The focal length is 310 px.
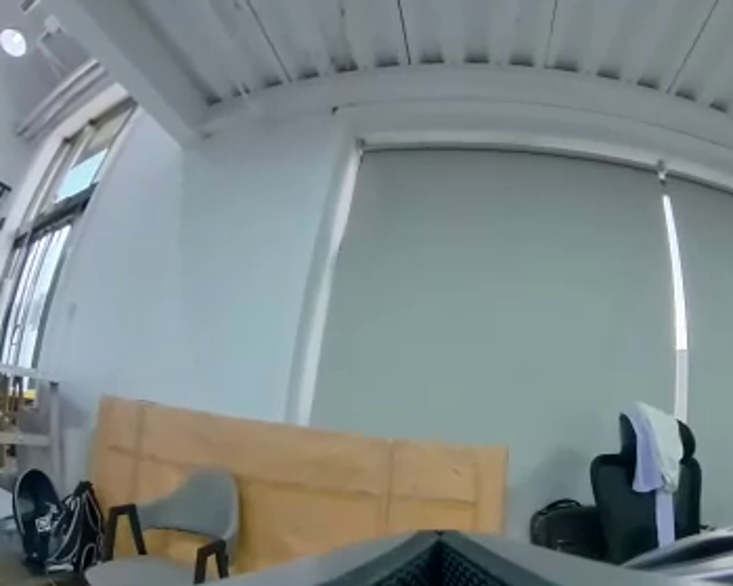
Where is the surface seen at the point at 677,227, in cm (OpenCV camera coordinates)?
(160.6, -46.5, 123.2)

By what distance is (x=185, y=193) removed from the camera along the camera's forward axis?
1.972 metres

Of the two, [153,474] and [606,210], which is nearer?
[153,474]

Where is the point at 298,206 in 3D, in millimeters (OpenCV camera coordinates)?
(-337, -431, 1617)

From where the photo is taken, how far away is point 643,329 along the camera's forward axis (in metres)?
1.109

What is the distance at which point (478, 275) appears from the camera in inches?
55.18

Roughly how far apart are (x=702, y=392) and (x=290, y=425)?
1.864 metres

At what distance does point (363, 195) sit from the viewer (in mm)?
1767

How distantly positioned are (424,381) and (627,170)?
1643 mm

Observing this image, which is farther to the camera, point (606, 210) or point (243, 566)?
point (606, 210)

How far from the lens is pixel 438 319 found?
136.9cm

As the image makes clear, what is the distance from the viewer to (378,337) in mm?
1409

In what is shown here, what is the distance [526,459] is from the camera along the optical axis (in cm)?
104.7

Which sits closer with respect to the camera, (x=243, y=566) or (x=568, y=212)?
(x=243, y=566)

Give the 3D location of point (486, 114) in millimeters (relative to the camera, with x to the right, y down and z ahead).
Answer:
(594, -990, 1583)

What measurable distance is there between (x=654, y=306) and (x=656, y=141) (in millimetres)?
966

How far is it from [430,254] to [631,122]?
1.330 metres

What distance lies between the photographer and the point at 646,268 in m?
1.205

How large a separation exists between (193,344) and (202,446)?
49.8cm

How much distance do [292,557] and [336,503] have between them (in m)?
0.293

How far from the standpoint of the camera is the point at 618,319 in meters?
1.159
